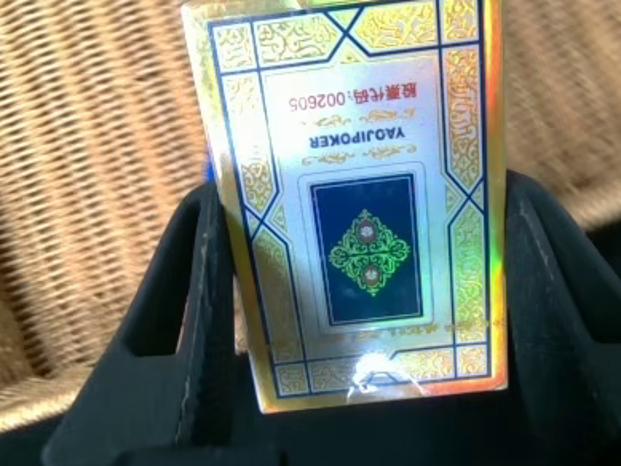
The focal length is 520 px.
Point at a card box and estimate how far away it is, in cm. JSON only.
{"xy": [361, 195], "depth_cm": 10.6}
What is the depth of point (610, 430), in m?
0.07
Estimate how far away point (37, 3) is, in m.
0.28
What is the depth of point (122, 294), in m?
0.27
